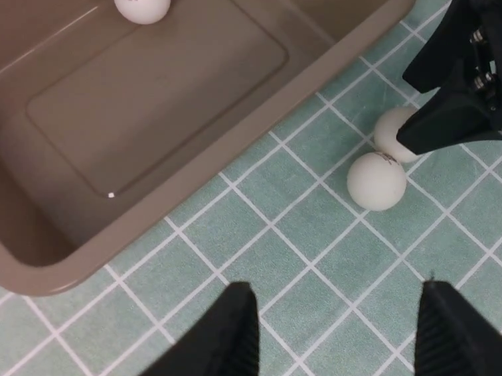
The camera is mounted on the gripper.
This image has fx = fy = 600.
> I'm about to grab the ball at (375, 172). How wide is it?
3.8 cm
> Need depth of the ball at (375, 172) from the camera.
38.3 cm
